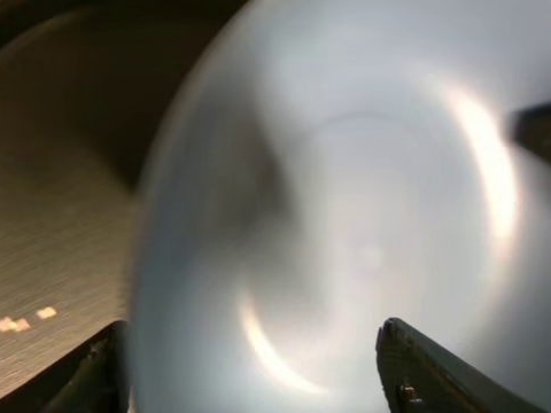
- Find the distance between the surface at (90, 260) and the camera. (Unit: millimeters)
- roughly 201 millimeters
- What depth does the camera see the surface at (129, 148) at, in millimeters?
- roughly 214 millimeters
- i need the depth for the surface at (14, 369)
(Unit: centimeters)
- roughly 18.0 centimeters
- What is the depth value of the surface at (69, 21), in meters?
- roughly 0.200 meters
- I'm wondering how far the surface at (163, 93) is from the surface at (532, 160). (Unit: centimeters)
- roughly 19.3 centimeters
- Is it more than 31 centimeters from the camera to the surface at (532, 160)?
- nope
